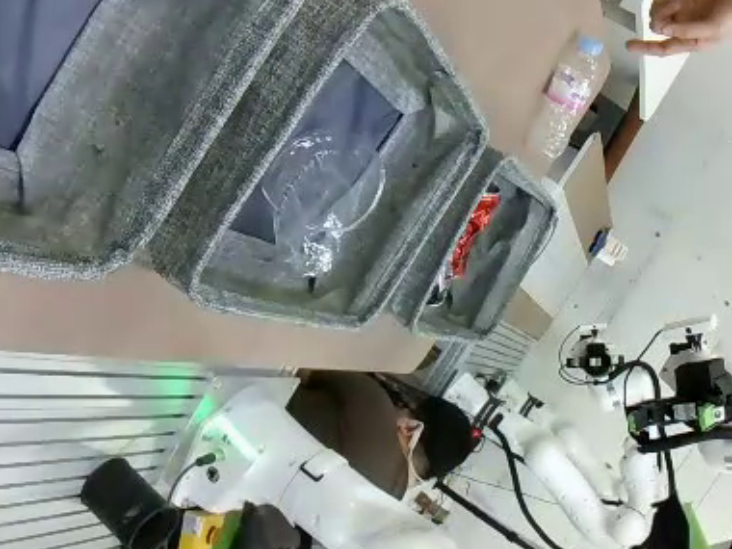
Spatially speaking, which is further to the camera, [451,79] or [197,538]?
[197,538]

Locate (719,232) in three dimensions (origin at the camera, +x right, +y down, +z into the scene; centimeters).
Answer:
(178.9, -24.6, 324.9)

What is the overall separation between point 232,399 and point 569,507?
1.302m

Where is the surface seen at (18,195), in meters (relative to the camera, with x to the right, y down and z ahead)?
(-0.184, -0.045, 0.338)

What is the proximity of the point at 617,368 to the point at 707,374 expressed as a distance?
3.305 feet

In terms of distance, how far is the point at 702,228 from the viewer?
3.301 m

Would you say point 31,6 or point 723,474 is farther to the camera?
point 723,474

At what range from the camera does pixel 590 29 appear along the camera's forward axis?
887mm

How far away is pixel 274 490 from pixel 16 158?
26.73 inches

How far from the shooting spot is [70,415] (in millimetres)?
705

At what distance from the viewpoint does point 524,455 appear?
194.5 cm

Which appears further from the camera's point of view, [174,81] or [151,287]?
[151,287]

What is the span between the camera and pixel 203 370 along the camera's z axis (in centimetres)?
87.0

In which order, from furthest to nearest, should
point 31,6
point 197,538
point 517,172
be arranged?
point 197,538
point 517,172
point 31,6

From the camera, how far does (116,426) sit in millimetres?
786

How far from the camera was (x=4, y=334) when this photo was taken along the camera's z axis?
0.391 meters

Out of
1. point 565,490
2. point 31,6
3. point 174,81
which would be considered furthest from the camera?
point 565,490

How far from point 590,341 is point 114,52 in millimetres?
1720

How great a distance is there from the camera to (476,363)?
2.158 meters

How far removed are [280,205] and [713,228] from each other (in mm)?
3285

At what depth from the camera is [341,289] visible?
25.82 inches

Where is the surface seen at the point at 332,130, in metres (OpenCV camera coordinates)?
(-0.028, -0.116, 0.554)

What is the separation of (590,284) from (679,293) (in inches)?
18.78
